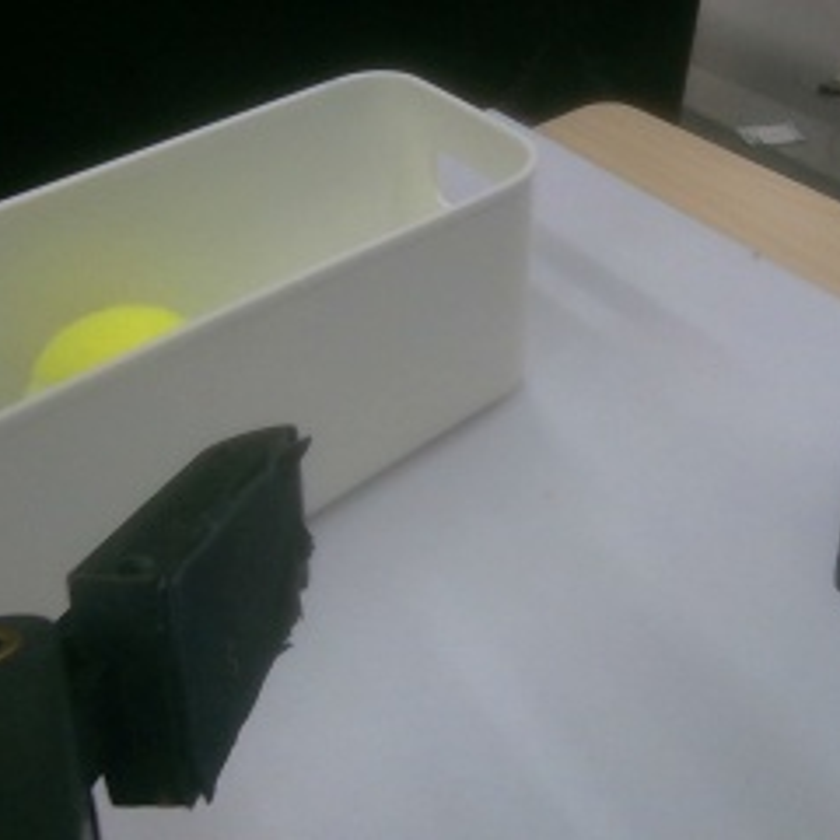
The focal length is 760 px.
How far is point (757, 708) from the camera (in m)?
0.210
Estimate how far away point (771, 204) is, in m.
0.418
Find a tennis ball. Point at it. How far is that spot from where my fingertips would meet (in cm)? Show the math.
Where the fingertips would meet: at (566, 464), depth ≈ 11.2 cm
Tennis ball: at (113, 330), depth ≈ 23.7 cm
Ahead = object depth - fingertip depth = 23.7 - 11.2 = 12.5 cm
Right of the fingertips ≈ -13.2 cm
Down from the fingertips ≈ -3.4 cm
Straight-line distance = √(ahead² + right² + down²) = √(12.5² + (-13.2)² + (-3.4)²) = 18.5 cm
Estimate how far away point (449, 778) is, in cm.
20.1
